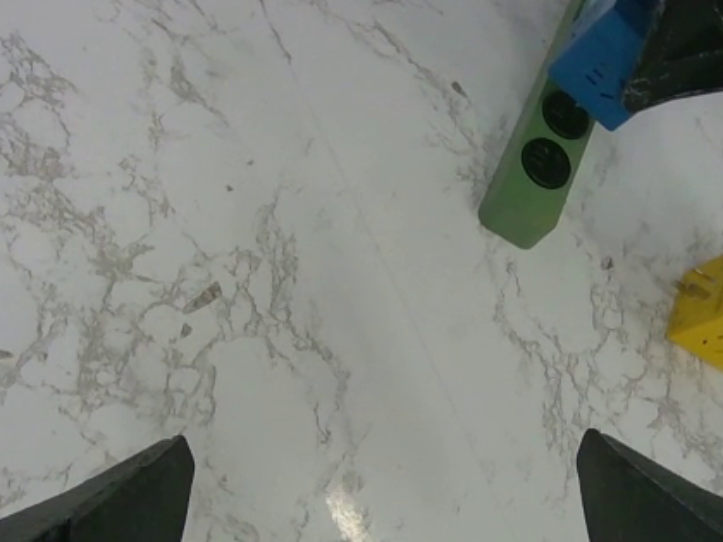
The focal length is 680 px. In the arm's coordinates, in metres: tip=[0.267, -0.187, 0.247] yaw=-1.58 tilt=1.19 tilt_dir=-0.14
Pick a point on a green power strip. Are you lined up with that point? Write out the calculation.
Green power strip: at (531, 184)
Going straight down, the gripper lands at: (254, 522)
Error right in the picture ~ 0.162 m
Error up in the picture ~ 0.217 m
Picture right, in the arm's axes = (cos(yaw), sin(yaw)) = (cos(-1.58), sin(-1.58)) = (-0.009, -1.000)
Picture up, in the arm's axes = (-sin(yaw), cos(yaw)) = (1.000, -0.009)
Move = error right * picture right + error up * picture up = 0.162 * (-0.009, -1.000) + 0.217 * (1.000, -0.009) = (0.216, -0.164) m
Target = tip + move = (0.267, -0.187) + (0.216, -0.164) = (0.483, -0.351) m
Length of the move = sqrt(0.216**2 + (-0.164)**2) = 0.271 m
Lined up (within 0.02 m)? 0.271 >= 0.02, so no
